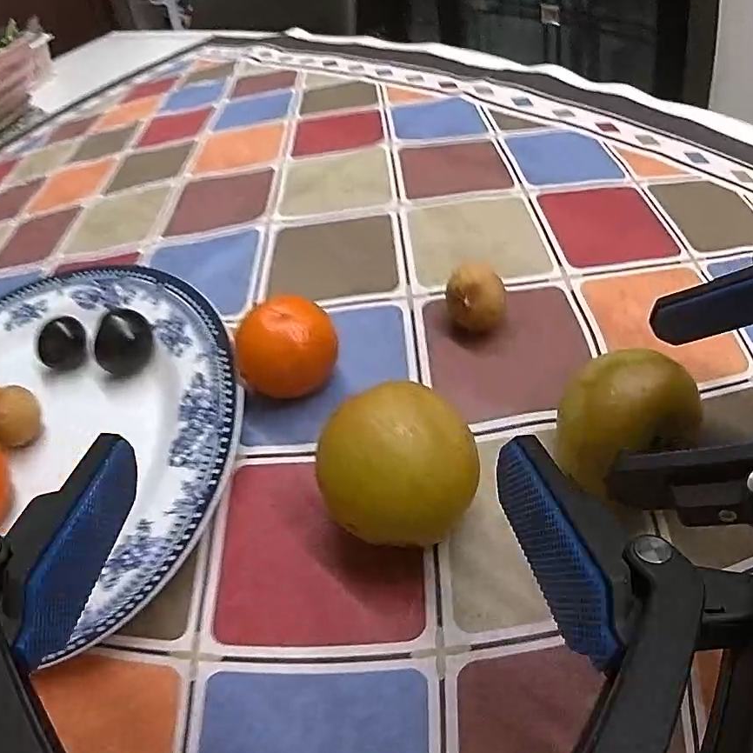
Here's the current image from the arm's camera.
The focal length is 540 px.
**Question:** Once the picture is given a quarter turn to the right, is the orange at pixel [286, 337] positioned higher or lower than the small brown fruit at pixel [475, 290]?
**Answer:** higher

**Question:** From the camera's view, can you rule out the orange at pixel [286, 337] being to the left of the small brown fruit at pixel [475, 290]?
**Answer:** no

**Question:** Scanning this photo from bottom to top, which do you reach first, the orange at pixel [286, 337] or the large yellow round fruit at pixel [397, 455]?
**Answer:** the large yellow round fruit

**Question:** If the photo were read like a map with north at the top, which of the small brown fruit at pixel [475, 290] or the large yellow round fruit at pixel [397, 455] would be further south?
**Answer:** the large yellow round fruit

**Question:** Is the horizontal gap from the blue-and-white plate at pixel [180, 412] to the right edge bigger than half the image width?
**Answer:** yes

